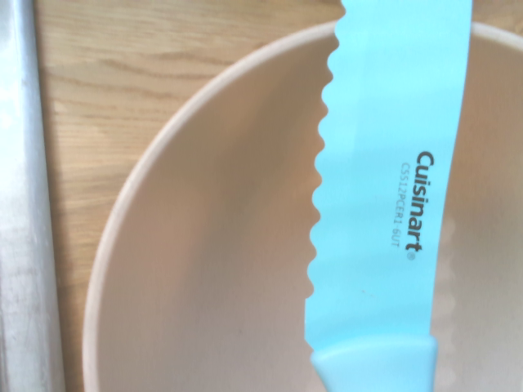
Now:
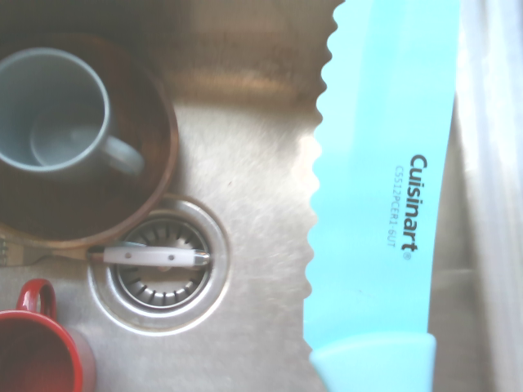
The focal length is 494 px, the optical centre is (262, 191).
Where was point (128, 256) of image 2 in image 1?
out of view
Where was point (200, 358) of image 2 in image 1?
out of view
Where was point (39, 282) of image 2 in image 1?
out of view
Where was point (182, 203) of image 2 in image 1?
out of view
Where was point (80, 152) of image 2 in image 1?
out of view
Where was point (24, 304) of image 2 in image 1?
out of view
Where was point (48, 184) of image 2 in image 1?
out of view
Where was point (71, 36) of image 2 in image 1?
out of view
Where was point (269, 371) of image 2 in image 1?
out of view
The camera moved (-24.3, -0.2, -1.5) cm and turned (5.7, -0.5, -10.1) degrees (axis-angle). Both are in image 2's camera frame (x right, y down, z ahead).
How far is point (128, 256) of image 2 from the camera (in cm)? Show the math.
Same point in image 1: out of view, so can't triangulate
Depth by eye ≈ 41.5 cm
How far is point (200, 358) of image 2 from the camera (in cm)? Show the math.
Same point in image 1: out of view, so can't triangulate
Depth by eye ≈ 40.7 cm
